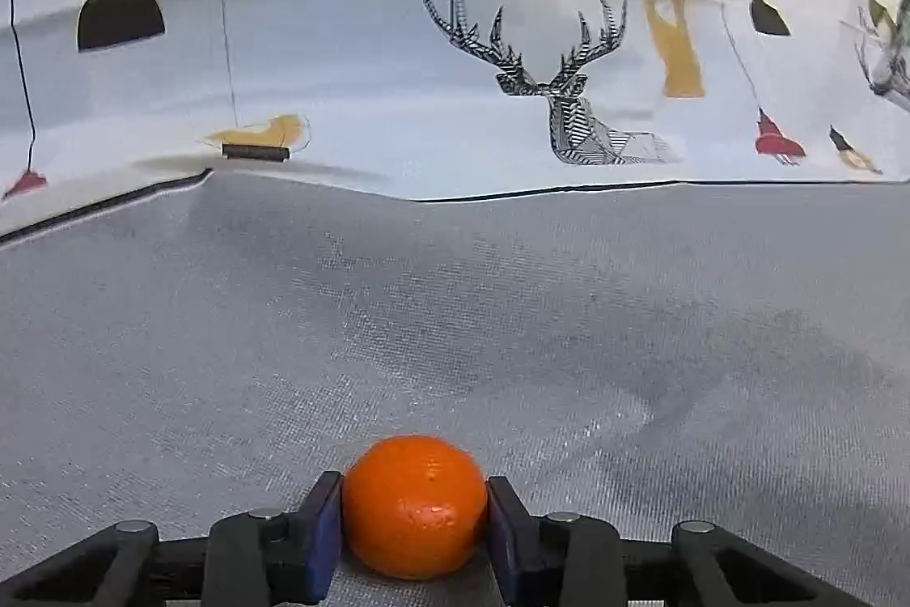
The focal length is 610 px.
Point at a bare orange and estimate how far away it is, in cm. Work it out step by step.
Pixel: (414, 503)
Edge pixels: (414, 435), (414, 579)
Apparent span = 579 - 435 = 144 px
Physical span ≈ 3.3 cm
Depth = focal length * physical span / apparent span = 610 * 3.3 / 144 = 14.0 cm
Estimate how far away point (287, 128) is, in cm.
28.5
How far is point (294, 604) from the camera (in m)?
0.132
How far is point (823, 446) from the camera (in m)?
0.149
